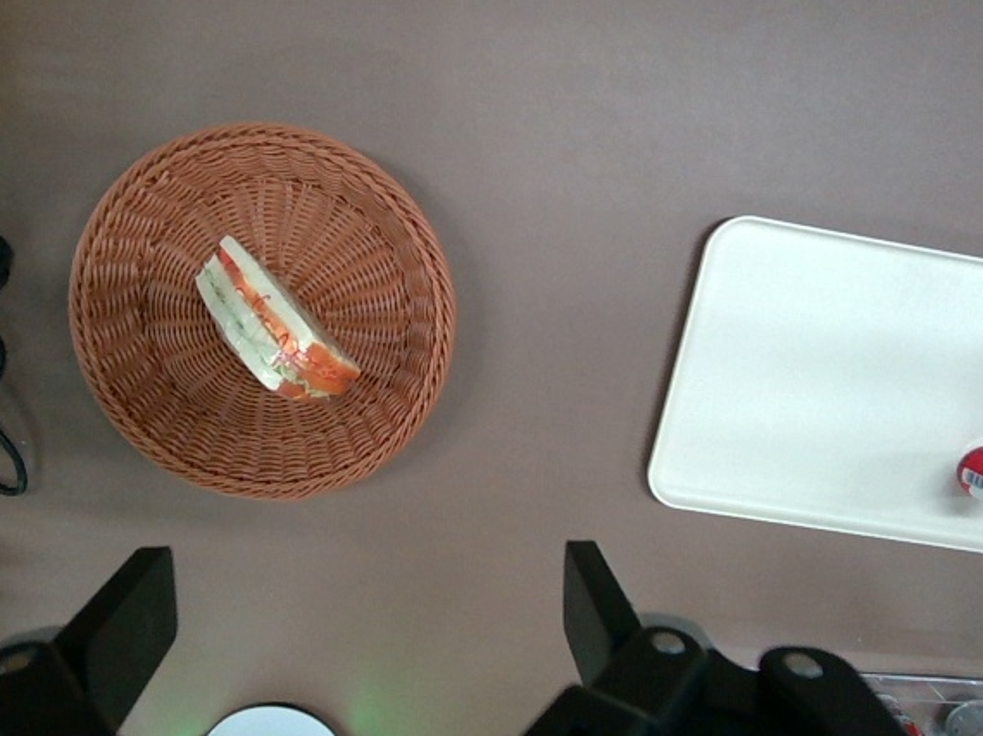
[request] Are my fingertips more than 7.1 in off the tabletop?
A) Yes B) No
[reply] A
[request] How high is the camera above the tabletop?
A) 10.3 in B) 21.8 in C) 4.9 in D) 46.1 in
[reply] B
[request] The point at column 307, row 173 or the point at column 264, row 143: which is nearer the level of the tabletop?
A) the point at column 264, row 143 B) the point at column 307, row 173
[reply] B
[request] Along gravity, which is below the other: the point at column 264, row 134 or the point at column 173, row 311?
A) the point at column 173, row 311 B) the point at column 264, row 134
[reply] A
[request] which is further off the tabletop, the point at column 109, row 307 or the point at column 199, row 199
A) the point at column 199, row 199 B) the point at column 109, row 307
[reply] B
